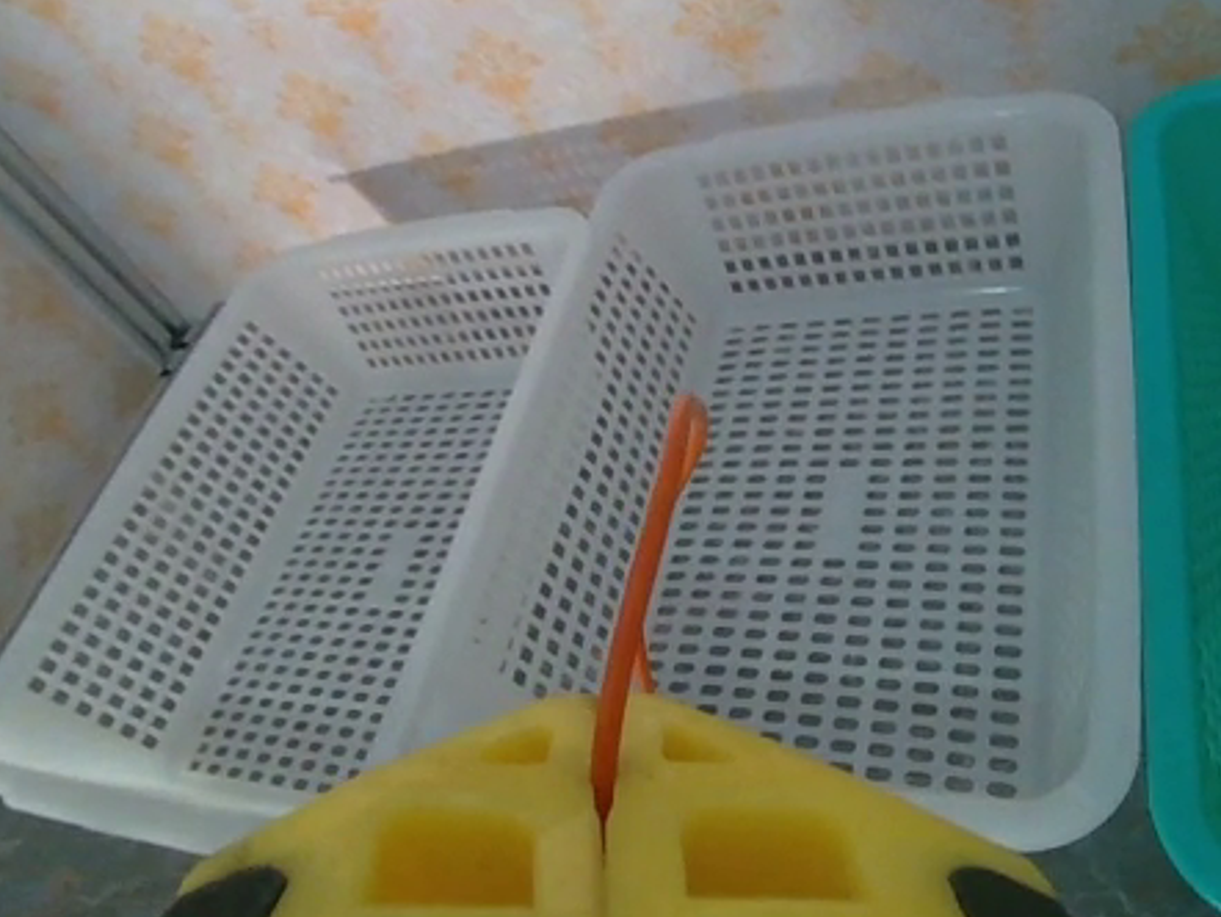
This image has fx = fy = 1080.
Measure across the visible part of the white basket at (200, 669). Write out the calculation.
Physical span ≈ 35.6 cm
Edges: (112, 829), (480, 215)
Span in the image = √((480 − 112)² + (829 − 215)²) = 716 px
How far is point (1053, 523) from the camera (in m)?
0.471
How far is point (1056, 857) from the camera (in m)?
0.395
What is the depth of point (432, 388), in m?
0.702
